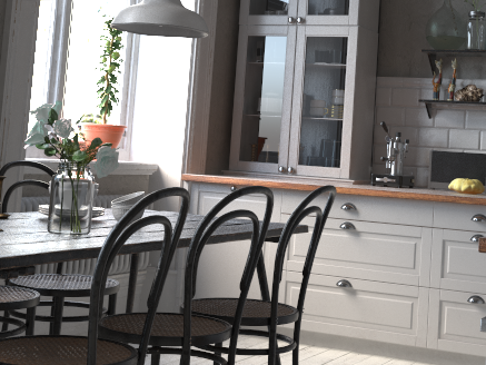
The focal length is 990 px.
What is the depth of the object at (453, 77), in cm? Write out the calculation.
Opposite edges: (455, 58), (450, 101)
Physical size ~ 25.3 cm
Size in pixels = sqrt((455 - 450)**2 + (101 - 58)**2) = 43 px
Depth = focal length * physical size / size in pixels = 990 * 25.3 / 43 = 582.5 cm
